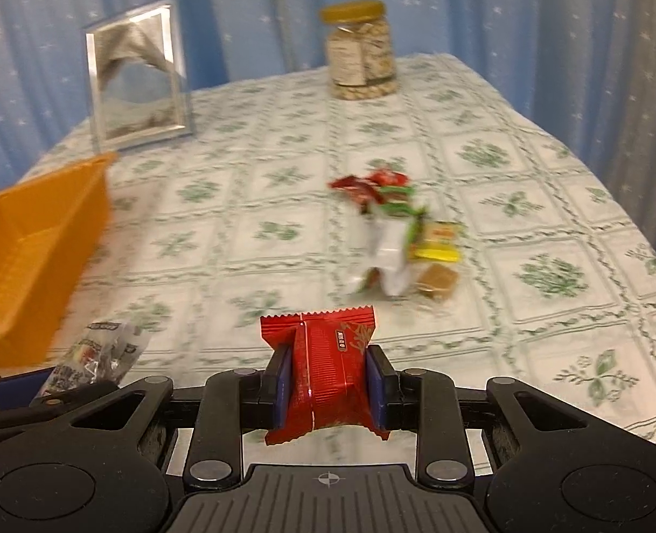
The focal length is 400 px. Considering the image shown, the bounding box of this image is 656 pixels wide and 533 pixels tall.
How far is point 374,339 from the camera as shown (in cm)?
24.3

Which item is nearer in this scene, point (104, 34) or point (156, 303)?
point (156, 303)

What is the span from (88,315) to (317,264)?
0.200m

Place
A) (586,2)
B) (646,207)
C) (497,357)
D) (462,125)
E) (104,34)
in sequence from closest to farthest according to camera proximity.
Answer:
(497,357) → (462,125) → (104,34) → (586,2) → (646,207)

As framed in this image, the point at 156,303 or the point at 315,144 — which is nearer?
the point at 156,303

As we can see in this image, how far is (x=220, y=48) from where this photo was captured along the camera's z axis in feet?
2.417

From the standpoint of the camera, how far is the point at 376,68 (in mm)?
513

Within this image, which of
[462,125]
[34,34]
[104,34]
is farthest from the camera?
[34,34]

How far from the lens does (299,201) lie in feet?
1.211

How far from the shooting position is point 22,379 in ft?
0.533

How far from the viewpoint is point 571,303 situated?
0.231m

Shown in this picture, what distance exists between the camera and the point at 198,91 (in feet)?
2.449

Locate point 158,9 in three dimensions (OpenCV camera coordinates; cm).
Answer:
(-24.4, -36.5, 45.3)

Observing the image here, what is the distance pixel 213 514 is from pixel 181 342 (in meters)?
0.233

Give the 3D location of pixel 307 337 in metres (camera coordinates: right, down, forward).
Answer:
(-0.007, 0.025, 0.140)

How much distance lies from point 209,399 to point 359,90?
53.6 centimetres

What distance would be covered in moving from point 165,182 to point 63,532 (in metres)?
0.455

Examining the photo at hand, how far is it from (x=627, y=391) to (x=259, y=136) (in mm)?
473

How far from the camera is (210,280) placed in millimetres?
307

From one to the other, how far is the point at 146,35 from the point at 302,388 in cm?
56.7

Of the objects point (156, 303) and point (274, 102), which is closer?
point (156, 303)

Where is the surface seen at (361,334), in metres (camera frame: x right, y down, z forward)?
(0.012, 0.025, 0.148)

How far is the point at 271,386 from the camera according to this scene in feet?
0.317
